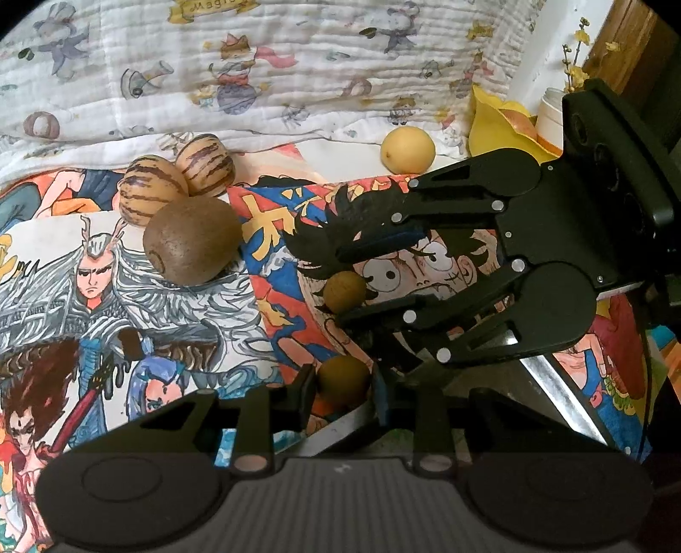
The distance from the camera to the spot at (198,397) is 9 centimetres.
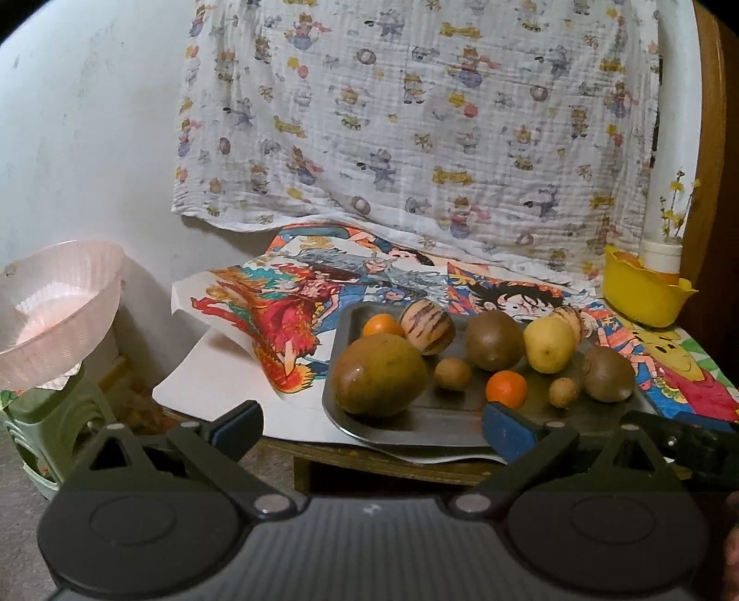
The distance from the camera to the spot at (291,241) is 54 centimetres.
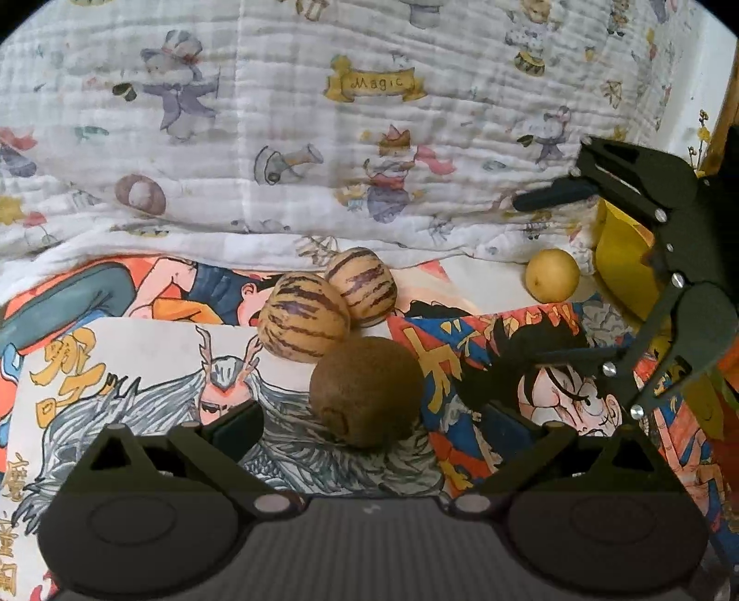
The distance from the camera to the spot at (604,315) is 30 centimetres.
